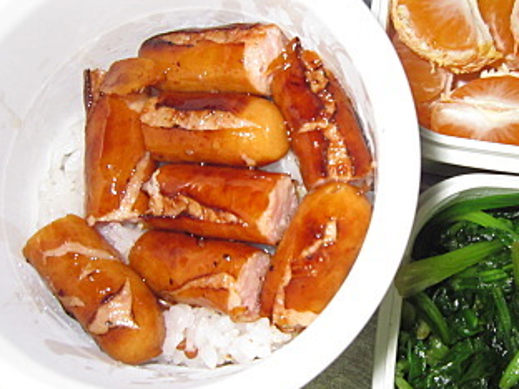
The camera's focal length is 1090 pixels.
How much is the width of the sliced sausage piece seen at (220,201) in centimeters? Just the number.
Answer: 1.8
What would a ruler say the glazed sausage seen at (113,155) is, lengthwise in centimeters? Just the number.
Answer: 3.7
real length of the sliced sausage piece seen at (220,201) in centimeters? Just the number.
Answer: 3.6
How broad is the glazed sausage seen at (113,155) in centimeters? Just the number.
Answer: 1.6
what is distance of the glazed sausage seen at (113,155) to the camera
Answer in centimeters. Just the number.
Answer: 27.1
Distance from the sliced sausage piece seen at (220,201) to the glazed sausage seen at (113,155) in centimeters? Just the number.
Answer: 2.9
